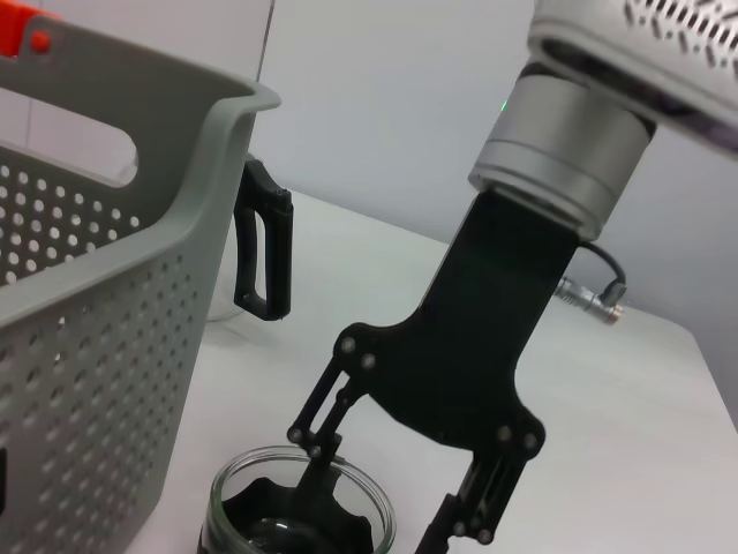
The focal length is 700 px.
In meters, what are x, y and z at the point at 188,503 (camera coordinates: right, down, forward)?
(-0.083, 0.106, 0.338)

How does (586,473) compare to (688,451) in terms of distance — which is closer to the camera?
(586,473)

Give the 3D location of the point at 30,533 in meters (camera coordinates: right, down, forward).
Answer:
(-0.092, 0.070, 0.197)

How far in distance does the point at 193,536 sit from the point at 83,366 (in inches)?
6.10

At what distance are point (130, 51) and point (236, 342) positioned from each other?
24.5cm

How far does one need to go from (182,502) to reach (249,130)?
0.613ft

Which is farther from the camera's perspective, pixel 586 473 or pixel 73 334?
pixel 586 473

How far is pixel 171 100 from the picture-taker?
0.975 ft

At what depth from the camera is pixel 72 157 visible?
605 mm

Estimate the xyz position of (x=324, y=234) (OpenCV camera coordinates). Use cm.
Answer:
(-4.1, -5.2, 77.6)

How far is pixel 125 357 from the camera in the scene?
0.220m

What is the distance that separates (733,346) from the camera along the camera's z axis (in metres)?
0.856

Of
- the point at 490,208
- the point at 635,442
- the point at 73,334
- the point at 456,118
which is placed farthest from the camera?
the point at 456,118

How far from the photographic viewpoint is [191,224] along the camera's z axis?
214 mm

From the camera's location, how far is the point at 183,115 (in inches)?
11.70

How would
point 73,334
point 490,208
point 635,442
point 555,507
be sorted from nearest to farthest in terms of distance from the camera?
1. point 73,334
2. point 490,208
3. point 555,507
4. point 635,442

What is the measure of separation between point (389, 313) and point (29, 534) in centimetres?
43.9

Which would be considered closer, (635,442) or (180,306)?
(180,306)

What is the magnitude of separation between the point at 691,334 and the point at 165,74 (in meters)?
0.702

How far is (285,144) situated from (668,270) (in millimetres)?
495

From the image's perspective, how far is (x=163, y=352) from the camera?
0.251 m

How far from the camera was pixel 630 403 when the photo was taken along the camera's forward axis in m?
0.587

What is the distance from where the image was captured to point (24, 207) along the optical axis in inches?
13.08
